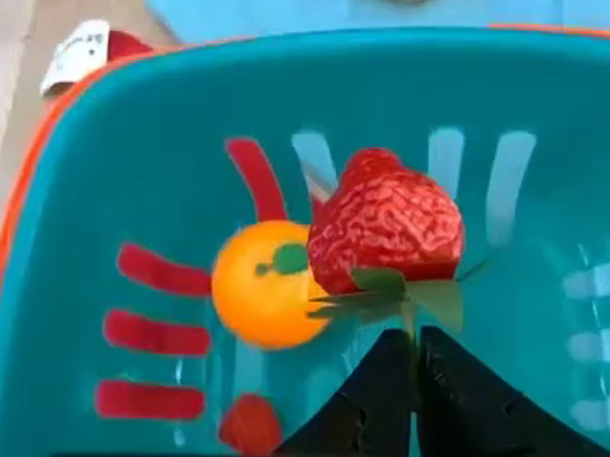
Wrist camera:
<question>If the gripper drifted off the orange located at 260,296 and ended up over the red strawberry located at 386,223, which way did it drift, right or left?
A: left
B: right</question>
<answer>B</answer>
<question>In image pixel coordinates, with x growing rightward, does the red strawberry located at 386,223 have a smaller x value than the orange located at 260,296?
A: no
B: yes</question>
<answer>A</answer>
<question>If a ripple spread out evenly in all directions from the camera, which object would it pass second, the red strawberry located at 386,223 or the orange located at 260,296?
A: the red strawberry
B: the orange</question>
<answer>B</answer>
